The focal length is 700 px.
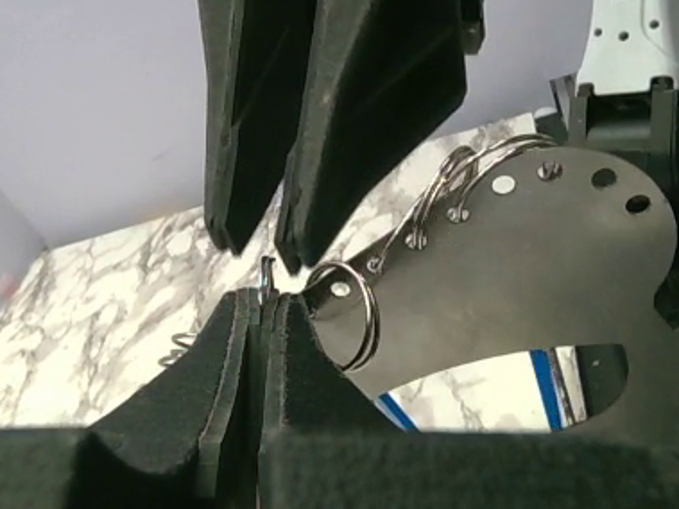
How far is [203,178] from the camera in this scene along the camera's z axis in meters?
0.923

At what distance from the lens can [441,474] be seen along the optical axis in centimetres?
3.4

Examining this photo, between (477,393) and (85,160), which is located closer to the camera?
(477,393)

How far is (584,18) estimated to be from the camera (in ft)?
2.404

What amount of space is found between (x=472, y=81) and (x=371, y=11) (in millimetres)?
657

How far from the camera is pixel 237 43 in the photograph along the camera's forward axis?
177 mm

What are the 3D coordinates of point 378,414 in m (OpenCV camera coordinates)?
(0.005, 0.020, 0.088)

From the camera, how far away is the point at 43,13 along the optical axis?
78.9 cm

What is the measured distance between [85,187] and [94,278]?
0.152 metres

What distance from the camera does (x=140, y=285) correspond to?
2.684 feet

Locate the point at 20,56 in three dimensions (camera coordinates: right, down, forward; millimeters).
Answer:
(-393, -244, 829)

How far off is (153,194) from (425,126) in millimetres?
795

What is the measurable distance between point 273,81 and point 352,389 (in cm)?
12.3

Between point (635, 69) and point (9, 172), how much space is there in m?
0.822

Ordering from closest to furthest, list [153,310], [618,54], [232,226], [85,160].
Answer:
[232,226]
[618,54]
[153,310]
[85,160]

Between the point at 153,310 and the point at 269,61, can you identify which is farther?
the point at 153,310

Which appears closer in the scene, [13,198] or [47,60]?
[47,60]

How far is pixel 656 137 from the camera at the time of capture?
1.417ft

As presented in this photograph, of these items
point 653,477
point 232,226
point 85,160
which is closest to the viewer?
point 653,477

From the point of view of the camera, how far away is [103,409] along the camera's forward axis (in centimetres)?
67.1

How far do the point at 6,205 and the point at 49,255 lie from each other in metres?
0.094

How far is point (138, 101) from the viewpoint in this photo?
2.801 ft

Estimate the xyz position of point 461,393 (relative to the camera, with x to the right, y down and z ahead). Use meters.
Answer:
(0.088, 0.100, 0.522)
